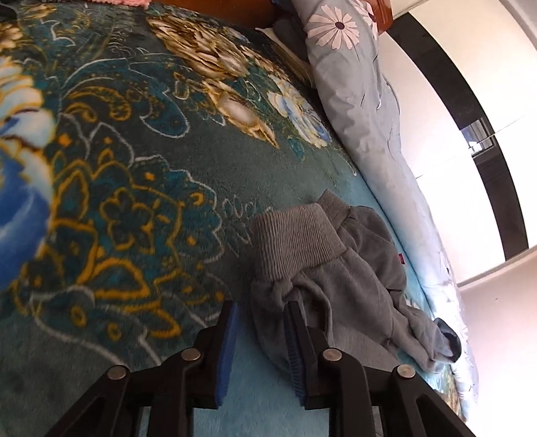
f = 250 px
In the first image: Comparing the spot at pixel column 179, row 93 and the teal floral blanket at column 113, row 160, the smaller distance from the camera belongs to the teal floral blanket at column 113, row 160.
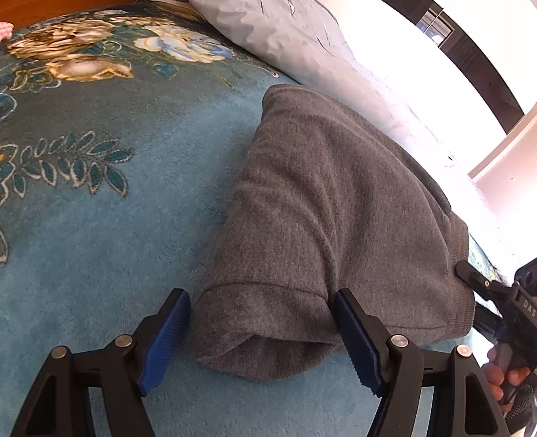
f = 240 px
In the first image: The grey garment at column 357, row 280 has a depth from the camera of 7 in.
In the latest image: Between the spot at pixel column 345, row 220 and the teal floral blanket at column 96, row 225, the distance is 6 in.
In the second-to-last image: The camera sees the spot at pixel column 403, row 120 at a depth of 59 in.
